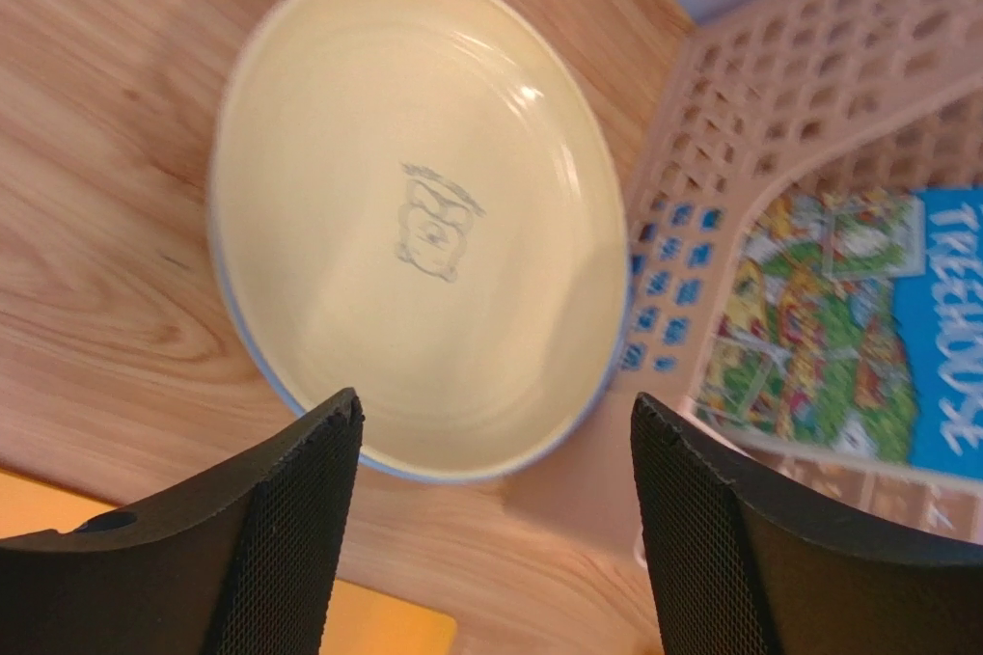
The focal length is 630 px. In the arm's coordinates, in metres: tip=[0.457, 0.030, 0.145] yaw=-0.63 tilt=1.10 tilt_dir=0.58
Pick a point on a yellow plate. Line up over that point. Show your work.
Yellow plate: pixel (423, 219)
Where the gripper would land: (309, 400)
Offset right in the picture: about 0.043 m
Offset up in the picture: about 0.081 m
Picture right, in the arm's axes = (cos(yaw), sin(yaw)) = (cos(-0.63), sin(-0.63)) = (0.808, -0.589)
Picture up, in the arm's axes = (-sin(yaw), cos(yaw)) = (0.589, 0.808)
Move = offset right * picture right + offset up * picture up = 0.043 * (0.808, -0.589) + 0.081 * (0.589, 0.808) = (0.082, 0.040) m
New position = tip + move = (0.457, 0.030) + (0.082, 0.040) = (0.539, 0.070) m
Distance to move = sqrt(0.082^2 + 0.040^2) = 0.091 m
Lined up before moving (within 0.02 m)? 0.091 >= 0.02, so no
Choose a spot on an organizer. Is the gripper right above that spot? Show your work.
Organizer: pixel (800, 90)
Where the gripper would land: (309, 400)
Offset right in the picture: about 0.198 m
Offset up in the picture: about 0.152 m
Picture right, in the arm's axes = (cos(yaw), sin(yaw)) = (cos(-0.63), sin(-0.63)) = (0.808, -0.589)
Picture up, in the arm's axes = (-sin(yaw), cos(yaw)) = (0.589, 0.808)
Move = offset right * picture right + offset up * picture up = 0.198 * (0.808, -0.589) + 0.152 * (0.589, 0.808) = (0.250, 0.006) m
New position = tip + move = (0.457, 0.030) + (0.250, 0.006) = (0.707, 0.036) m
Distance to move = sqrt(0.250^2 + 0.006^2) = 0.250 m
Lined up (within 0.02 m)? 0.250 >= 0.02, so no
